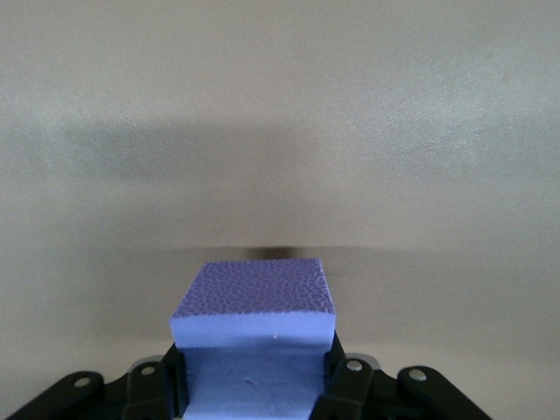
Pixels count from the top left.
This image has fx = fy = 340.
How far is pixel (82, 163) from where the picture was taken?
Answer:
about 200 mm
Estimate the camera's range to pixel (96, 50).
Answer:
about 186 mm
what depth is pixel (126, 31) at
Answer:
about 183 mm
